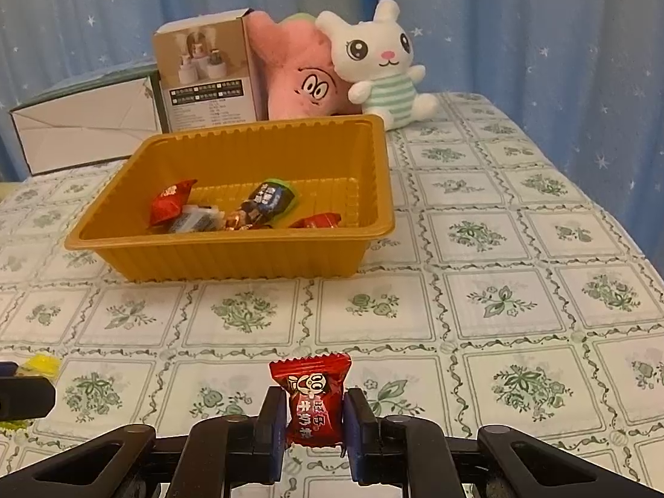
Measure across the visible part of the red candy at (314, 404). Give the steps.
True size ≈ 3.0 cm
Endpoints: (309, 356), (320, 447)
Apparent size = √((320 − 309)² + (447 − 356)²) = 92 px
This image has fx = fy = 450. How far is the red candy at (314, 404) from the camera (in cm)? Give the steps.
Depth = focal length × true size ÷ apparent size = 450 × 3.0 ÷ 92 = 14.7 cm
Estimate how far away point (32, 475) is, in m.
0.06
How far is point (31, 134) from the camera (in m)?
0.59
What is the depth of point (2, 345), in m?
0.34
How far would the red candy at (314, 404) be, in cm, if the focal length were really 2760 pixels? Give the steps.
Depth = focal length × true size ÷ apparent size = 2760 × 3.0 ÷ 92 = 90.0 cm
